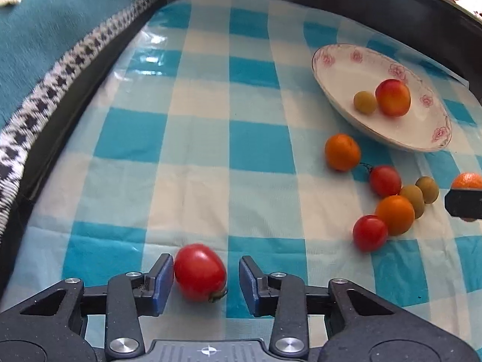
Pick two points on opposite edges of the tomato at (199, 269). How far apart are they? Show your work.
True span ≈ 3.2 cm
Edge pixels: (198, 243), (202, 301)
Span in pixels = √((202 − 198)² + (301 − 243)²) = 58 px
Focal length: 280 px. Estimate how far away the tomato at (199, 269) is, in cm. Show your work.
Depth = focal length × true span / span in pixels = 280 × 3.2 / 58 = 15.4 cm
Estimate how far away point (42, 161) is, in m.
0.19
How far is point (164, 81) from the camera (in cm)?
27.5
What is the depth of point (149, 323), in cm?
16.2
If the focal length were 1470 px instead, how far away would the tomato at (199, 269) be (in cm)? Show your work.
Depth = focal length × true span / span in pixels = 1470 × 3.2 / 58 = 81.1 cm
